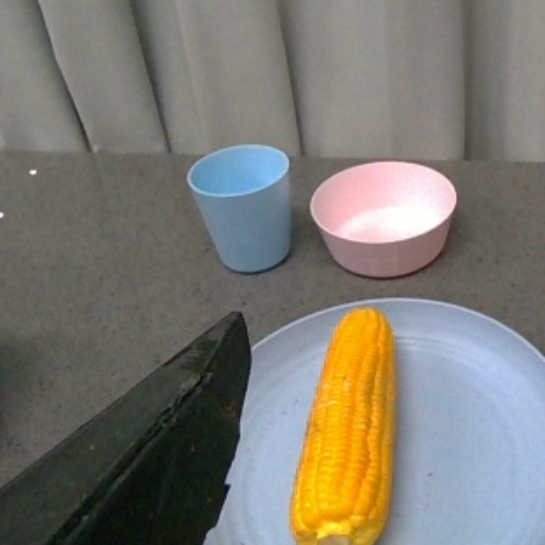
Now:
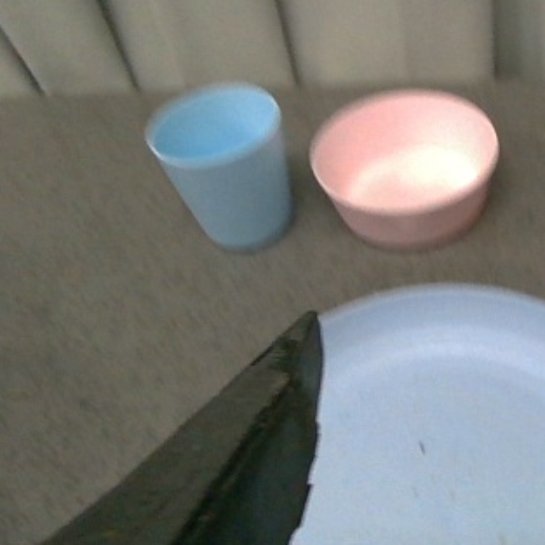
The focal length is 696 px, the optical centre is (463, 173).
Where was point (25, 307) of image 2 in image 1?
[72, 307]
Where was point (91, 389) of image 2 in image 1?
[123, 365]
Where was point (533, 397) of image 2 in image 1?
[464, 380]
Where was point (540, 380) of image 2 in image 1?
[470, 367]
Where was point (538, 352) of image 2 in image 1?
[470, 347]
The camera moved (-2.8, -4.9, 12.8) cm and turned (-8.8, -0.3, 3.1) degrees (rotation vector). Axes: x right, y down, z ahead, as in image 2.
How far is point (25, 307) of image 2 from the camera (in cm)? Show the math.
In image 1: (72, 307)
Lens distortion: too large to triangulate
Depth by eye ≈ 45.1 cm
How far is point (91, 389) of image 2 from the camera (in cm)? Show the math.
In image 1: (123, 365)
Lens distortion: small
Without the rotation = (123, 365) rotated by (8.8, 0.3, -3.1) degrees = (146, 271)
Shift in y = 271 - 389 = -118 px
Pixels from centre = 271 - 173 = 98 px
Depth = (focal length * move down - pixels from centre * move ahead) / shift = (696 * (-4.9) - 98 * 12.8) / (-118) = (-3410.4 - 1254.4) / (-118) = -4664.8 / (-118) = 39.5 cm
